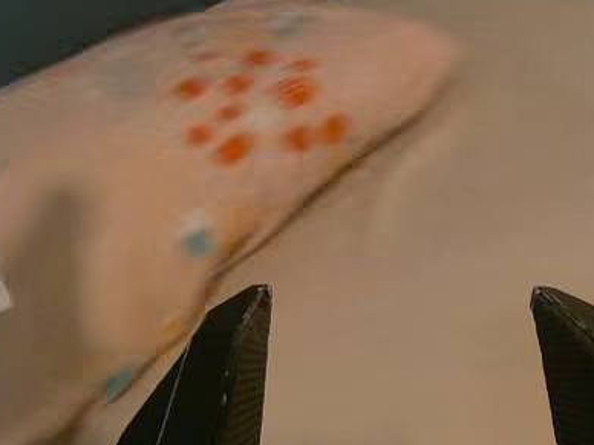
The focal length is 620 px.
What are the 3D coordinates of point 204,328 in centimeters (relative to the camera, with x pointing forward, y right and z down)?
(9.5, -1.4, 1.6)

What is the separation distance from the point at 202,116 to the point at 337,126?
0.13 metres

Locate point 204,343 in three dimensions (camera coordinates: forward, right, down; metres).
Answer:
(0.090, -0.013, 0.017)

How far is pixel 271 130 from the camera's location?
0.58m

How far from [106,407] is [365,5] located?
68.5cm

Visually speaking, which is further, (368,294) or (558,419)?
(368,294)

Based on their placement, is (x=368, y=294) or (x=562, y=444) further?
(x=368, y=294)

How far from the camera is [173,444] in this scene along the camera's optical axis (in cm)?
7.5

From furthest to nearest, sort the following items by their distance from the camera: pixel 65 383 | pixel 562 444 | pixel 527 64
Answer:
pixel 527 64
pixel 65 383
pixel 562 444

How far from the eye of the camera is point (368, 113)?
0.64 m

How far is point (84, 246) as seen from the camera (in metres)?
0.49

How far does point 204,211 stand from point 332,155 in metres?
0.15

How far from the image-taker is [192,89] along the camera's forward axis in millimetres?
587

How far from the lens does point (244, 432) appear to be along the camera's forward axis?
88mm

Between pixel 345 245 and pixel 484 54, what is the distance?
374 mm

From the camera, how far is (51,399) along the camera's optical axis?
46.5 centimetres

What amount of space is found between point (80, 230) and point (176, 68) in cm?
20.2

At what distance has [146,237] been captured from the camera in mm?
510

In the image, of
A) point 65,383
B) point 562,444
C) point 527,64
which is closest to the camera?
point 562,444

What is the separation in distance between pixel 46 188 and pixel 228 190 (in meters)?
0.14

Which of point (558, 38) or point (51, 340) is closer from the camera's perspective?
point (51, 340)

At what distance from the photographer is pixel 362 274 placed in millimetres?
540

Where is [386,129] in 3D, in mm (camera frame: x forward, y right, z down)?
(672, 99, -102)
